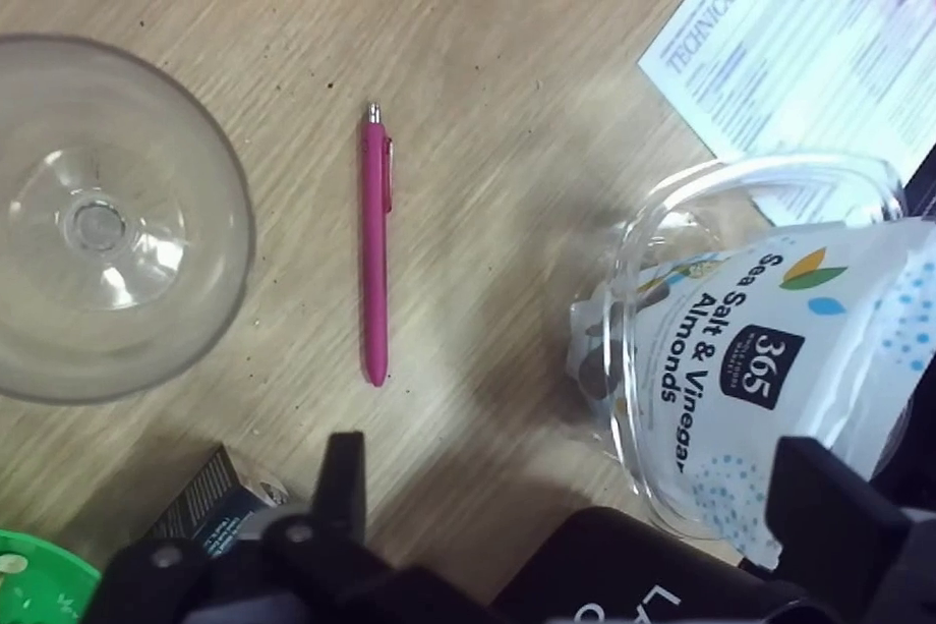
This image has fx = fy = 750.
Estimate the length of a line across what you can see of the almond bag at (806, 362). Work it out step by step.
Real size ≈ 15.6 cm
Edges: (638, 273), (900, 412)
Size in the image = √((900 - 638)² + (412 - 273)²) = 297 px
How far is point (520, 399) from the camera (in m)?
0.443
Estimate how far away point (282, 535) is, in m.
0.113
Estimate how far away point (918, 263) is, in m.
0.315
